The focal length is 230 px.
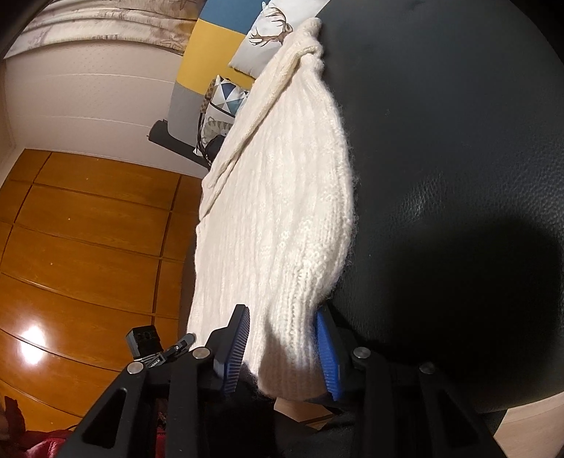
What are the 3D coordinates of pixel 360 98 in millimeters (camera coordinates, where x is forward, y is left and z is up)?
(143, -59, 101)

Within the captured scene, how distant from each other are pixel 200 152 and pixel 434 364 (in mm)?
1304

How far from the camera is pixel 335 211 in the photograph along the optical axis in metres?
0.124

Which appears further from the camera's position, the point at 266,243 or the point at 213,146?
the point at 213,146

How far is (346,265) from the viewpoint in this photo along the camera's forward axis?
12.3cm

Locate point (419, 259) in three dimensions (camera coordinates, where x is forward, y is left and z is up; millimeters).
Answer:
(85, -60, -12)

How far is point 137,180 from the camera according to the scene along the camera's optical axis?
1.526 m

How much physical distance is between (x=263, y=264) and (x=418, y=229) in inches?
5.10

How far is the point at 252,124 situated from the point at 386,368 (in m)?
0.349

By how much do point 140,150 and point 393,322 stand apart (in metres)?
1.948

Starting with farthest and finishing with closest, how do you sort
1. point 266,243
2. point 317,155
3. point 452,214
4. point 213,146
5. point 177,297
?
point 177,297, point 213,146, point 266,243, point 317,155, point 452,214

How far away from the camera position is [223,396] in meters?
0.059

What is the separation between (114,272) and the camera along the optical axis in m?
1.151

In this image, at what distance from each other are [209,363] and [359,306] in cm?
7.9

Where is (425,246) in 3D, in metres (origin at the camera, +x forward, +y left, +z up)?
(0.083, -0.062, -0.006)

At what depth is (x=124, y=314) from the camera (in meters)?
1.075

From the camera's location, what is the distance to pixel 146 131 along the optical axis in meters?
1.335

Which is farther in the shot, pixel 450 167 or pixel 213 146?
pixel 213 146

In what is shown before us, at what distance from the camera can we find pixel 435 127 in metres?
0.086

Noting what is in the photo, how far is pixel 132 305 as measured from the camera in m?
1.124

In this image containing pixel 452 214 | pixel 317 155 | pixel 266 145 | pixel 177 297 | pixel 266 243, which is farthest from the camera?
pixel 177 297

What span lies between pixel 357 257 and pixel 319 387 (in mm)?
78
